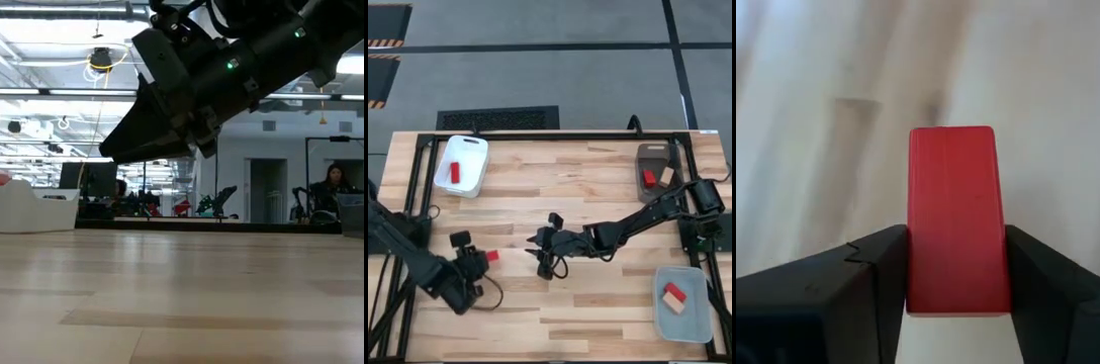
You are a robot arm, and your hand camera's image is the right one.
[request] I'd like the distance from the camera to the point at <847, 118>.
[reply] Approximately 21.5 centimeters.
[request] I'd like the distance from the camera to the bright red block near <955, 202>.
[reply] Approximately 9.9 centimeters.
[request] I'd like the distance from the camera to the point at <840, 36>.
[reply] Approximately 23.2 centimeters.
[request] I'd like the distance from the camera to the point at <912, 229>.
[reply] Approximately 9.7 centimeters.
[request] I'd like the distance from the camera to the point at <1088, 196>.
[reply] Approximately 15.1 centimeters.
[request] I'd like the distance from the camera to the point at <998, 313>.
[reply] Approximately 8.9 centimeters.
